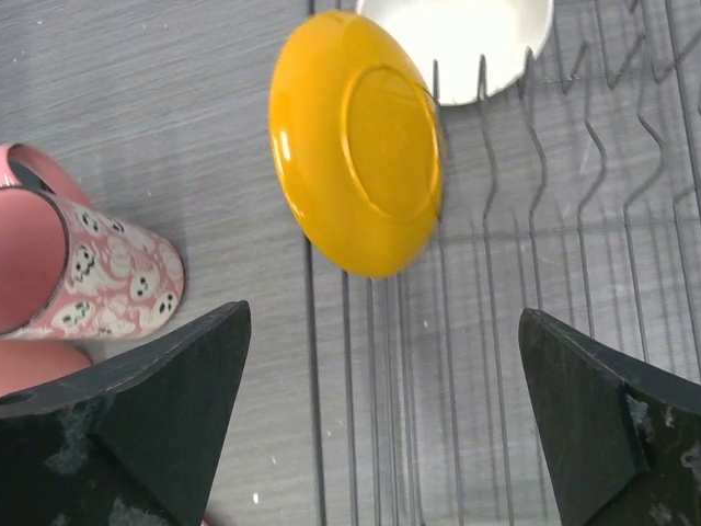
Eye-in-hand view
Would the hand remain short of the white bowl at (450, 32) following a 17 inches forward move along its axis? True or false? False
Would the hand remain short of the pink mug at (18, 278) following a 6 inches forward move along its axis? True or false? False
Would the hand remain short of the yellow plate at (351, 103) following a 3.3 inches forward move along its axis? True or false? True
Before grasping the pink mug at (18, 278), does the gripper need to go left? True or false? True
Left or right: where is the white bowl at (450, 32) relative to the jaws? Right
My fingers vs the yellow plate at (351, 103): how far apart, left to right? Left 0.017 meters
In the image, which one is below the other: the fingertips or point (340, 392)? Point (340, 392)
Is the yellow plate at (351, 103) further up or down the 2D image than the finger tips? Up
